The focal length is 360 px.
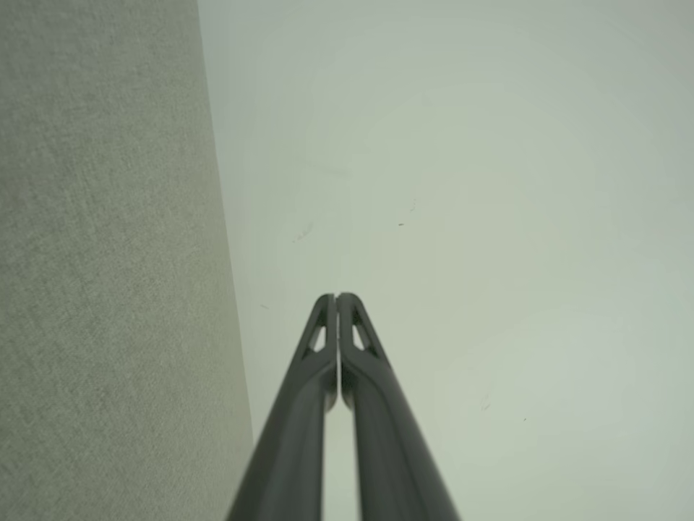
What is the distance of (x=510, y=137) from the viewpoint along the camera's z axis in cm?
49.3

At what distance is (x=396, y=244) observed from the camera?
23.45 inches

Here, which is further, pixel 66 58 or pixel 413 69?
pixel 413 69

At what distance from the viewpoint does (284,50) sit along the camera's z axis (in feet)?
1.475

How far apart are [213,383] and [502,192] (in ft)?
1.504

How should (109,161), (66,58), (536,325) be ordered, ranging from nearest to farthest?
1. (66,58)
2. (109,161)
3. (536,325)

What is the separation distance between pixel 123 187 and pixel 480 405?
27.96 inches

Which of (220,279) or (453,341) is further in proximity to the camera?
(453,341)

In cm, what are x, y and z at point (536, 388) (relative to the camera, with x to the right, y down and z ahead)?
(34.7, 23.6, 67.4)

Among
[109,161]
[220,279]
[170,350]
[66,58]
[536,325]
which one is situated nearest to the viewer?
[66,58]

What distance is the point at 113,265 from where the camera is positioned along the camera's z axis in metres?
0.175

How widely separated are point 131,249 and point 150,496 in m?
0.168

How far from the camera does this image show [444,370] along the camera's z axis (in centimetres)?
67.4

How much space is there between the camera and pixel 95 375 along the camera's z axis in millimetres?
166

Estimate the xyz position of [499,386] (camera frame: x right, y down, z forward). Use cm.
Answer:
(28.0, 23.3, 67.7)

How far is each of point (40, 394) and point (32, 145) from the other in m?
0.099

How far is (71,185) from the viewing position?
14.4cm

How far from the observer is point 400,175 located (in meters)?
0.538

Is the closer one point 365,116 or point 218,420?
point 218,420

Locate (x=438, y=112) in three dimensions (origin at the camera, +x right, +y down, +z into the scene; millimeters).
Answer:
(126, -205, 493)

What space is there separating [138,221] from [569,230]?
1.855 ft

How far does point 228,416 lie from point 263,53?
0.449 m

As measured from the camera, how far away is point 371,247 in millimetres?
599
